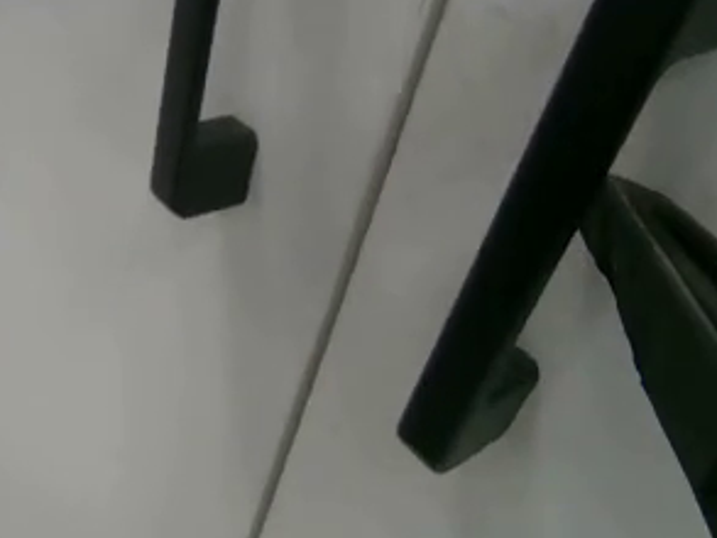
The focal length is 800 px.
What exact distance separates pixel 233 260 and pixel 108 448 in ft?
0.40

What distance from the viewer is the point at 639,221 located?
4.67 inches

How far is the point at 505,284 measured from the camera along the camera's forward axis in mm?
127

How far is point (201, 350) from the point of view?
22.6 cm

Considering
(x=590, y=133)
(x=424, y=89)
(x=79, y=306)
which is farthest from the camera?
(x=79, y=306)

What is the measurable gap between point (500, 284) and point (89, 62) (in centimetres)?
14.9

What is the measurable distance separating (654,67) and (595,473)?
0.262 ft

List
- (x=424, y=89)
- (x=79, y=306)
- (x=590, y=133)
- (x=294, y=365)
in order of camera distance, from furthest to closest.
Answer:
1. (x=79, y=306)
2. (x=294, y=365)
3. (x=424, y=89)
4. (x=590, y=133)

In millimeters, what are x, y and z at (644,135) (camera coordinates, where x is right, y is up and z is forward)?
(43, 21, 130)

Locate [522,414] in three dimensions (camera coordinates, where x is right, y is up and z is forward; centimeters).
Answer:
(3.0, -2.8, 16.2)

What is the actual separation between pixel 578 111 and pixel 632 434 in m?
0.06

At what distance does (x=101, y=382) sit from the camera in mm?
275

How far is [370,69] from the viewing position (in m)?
0.16

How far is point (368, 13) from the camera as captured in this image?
0.15 meters

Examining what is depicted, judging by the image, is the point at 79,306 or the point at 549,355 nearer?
the point at 549,355

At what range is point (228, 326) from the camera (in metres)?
0.21

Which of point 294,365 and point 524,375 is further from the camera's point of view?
point 294,365

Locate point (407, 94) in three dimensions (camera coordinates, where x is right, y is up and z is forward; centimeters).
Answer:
(0.9, 3.3, 15.4)

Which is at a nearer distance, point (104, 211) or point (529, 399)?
point (529, 399)

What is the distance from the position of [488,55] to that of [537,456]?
7.6 centimetres

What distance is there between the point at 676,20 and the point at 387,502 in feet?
0.43

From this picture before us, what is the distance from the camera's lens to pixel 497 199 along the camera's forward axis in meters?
0.15

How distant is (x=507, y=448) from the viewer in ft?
0.55
